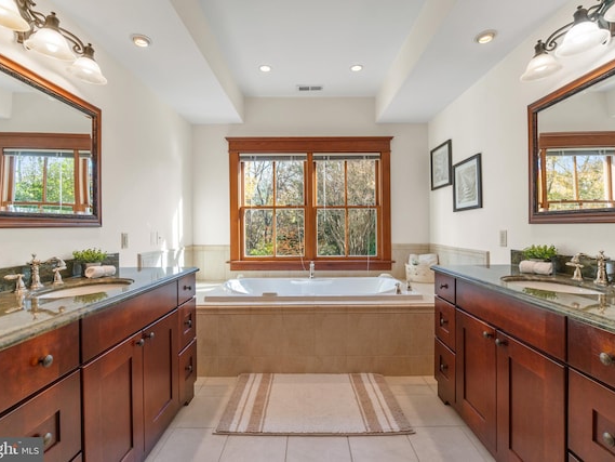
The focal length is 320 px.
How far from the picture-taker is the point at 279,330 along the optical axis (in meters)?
2.42

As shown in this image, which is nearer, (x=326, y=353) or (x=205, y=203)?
(x=326, y=353)

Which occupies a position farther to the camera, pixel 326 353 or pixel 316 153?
pixel 316 153

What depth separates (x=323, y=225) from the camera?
3.74 metres

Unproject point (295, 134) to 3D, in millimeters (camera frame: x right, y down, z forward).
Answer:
(-131, -1094, 3662)

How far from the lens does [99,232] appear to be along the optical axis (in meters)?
2.09

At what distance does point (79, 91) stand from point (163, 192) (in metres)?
1.19

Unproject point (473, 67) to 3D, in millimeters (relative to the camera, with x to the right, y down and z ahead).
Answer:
(1230, -1203, 2342)

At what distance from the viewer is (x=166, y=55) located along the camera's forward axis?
2175 millimetres

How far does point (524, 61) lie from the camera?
2014 mm

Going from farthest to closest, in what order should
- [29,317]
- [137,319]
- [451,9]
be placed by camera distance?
1. [451,9]
2. [137,319]
3. [29,317]

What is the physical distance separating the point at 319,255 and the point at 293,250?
309 mm

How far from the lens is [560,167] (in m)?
1.77

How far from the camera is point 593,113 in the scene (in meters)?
1.55

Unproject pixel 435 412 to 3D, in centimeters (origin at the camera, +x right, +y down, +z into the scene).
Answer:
(78, 110, 193)

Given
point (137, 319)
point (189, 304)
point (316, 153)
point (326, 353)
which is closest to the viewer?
point (137, 319)

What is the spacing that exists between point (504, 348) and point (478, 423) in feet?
1.62

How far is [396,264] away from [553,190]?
202 centimetres

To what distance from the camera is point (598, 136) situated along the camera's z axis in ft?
5.00

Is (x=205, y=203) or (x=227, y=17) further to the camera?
(x=205, y=203)

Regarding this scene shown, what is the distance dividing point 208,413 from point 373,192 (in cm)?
275

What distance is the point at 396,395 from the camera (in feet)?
7.01

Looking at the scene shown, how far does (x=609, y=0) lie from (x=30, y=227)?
2784mm
